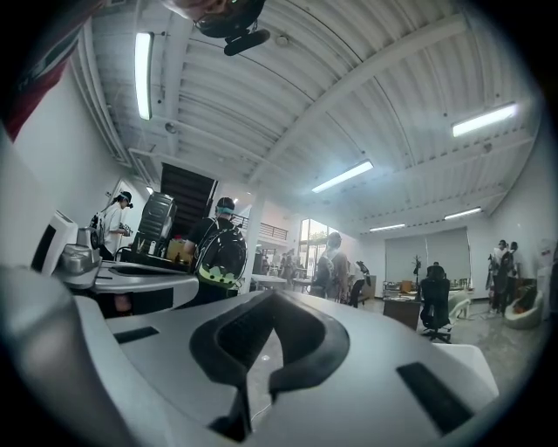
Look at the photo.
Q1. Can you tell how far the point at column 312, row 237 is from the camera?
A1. Roughly 4.92 metres.

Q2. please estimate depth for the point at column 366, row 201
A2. Roughly 3.01 metres.

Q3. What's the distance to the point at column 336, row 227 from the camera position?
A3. Roughly 4.50 metres.

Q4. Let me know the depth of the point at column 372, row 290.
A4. Roughly 4.36 metres.

